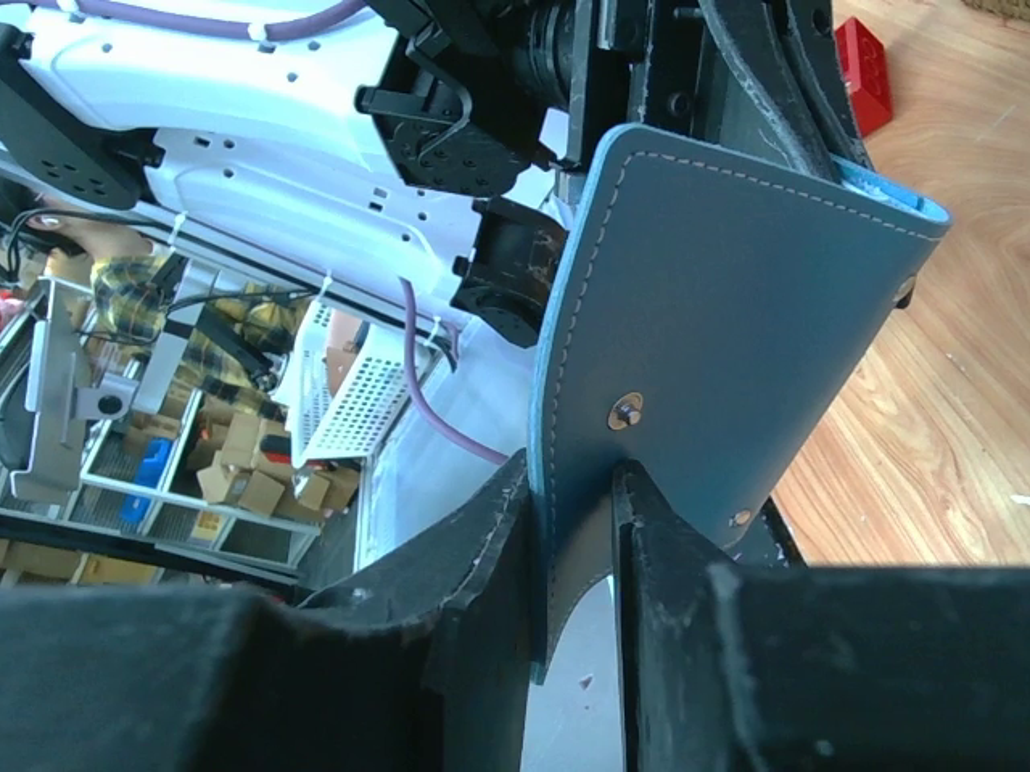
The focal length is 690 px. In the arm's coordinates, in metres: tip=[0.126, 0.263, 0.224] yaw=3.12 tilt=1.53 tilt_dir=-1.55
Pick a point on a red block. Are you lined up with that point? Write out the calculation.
Red block: pixel (860, 47)
Where the gripper would land if lowered straight down: (1027, 639)
Gap right in the image: about 0.037 m (measured in the arm's xy plane; from this camera angle, the point appears left of the landing spot)
Gap up in the image: about 0.326 m
Image right, in the arm's axes = (cos(yaw), sin(yaw)) = (cos(3.12), sin(3.12)) = (-1.000, 0.022)
Image up, in the arm's axes = (-sin(yaw), cos(yaw)) = (-0.022, -1.000)
Move = gap right * image right + gap up * image up = 0.037 * (-1.000, 0.022) + 0.326 * (-0.022, -1.000) = (-0.044, -0.325) m
Target = tip + move = (0.126, 0.263) + (-0.044, -0.325) = (0.082, -0.062) m
Distance to move = sqrt((-0.044)^2 + (-0.325)^2) = 0.328 m
Lined up (within 0.02 m)? 0.328 >= 0.02, so no
